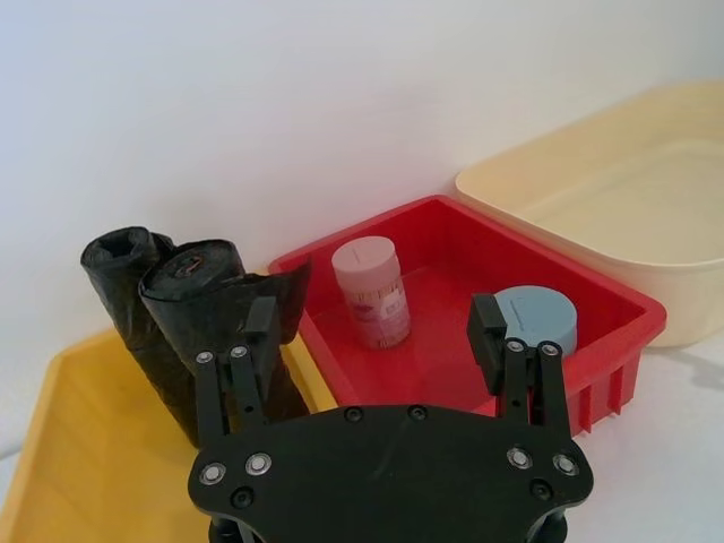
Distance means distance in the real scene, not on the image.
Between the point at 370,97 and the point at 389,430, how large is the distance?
344mm

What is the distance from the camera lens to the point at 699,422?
0.274m

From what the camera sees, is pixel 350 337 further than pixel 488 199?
No

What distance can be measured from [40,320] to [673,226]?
0.577m

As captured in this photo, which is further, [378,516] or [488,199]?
[488,199]

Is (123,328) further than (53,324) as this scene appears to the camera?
No

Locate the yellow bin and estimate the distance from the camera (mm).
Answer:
(34,454), 266 mm

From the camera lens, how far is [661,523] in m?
0.232

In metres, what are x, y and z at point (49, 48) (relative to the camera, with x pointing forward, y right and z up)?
(0.280, -0.198, 0.143)

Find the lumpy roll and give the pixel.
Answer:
(122, 289)

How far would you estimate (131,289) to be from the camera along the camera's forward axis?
248mm

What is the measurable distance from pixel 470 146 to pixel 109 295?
1.203 ft

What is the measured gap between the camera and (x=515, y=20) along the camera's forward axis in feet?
1.455

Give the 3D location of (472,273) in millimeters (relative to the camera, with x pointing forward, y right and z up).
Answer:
(420, 105, 0)

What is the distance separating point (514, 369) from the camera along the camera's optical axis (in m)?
0.145

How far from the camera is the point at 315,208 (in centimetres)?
40.3

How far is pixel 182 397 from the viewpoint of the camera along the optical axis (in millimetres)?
292

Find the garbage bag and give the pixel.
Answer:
(204, 310)

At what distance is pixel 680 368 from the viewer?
309 millimetres

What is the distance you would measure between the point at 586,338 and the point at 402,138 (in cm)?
24.1
